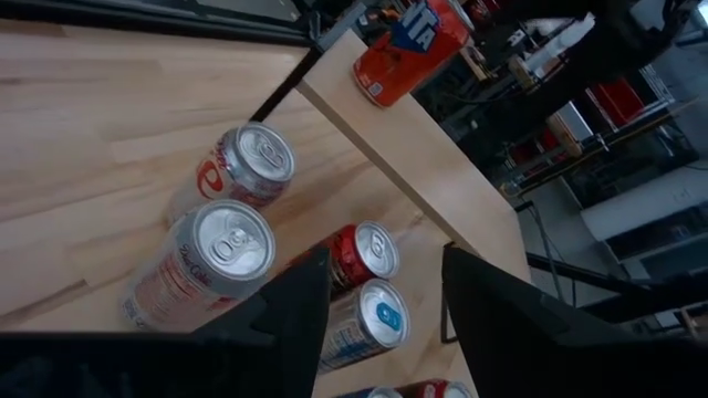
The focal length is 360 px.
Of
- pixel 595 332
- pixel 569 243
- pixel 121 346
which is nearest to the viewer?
pixel 121 346

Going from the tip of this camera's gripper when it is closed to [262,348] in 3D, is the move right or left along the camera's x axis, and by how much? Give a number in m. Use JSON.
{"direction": "left", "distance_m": 0.023}

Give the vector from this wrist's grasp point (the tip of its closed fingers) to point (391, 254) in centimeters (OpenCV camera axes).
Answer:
(2.2, 2.9, 21.8)

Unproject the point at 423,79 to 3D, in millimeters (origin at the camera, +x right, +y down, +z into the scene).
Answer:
(70, -129, 375)

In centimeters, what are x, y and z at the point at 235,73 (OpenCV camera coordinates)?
(-16.8, -17.8, 49.3)

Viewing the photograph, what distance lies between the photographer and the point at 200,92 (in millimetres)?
430

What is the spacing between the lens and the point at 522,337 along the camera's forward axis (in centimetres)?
6.5

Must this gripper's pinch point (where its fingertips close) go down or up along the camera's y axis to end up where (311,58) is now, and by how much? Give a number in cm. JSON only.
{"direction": "up", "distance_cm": 14.2}

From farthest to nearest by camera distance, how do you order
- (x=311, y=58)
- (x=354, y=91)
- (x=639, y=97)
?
(x=639, y=97) → (x=354, y=91) → (x=311, y=58)

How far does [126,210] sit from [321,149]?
0.296 m

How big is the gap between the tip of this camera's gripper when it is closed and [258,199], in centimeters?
18.8

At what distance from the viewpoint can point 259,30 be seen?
0.561 meters

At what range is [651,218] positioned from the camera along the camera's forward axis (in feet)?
12.381

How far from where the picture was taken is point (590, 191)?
160.78 inches

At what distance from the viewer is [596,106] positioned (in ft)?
10.308

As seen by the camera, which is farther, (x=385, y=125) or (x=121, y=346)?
(x=385, y=125)

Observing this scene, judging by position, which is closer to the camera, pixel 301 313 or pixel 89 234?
pixel 301 313

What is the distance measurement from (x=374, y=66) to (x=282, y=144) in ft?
0.488

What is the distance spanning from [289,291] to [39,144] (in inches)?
12.70

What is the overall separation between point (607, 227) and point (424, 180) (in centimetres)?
457.2

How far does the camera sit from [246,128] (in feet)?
0.915

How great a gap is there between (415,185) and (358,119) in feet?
0.293

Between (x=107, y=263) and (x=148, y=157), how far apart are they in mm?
113

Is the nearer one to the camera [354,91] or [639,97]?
[354,91]

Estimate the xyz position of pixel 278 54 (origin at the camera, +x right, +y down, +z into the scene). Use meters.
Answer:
(-0.130, -0.247, 0.597)

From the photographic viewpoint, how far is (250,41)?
555mm

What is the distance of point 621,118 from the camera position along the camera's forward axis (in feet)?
10.483
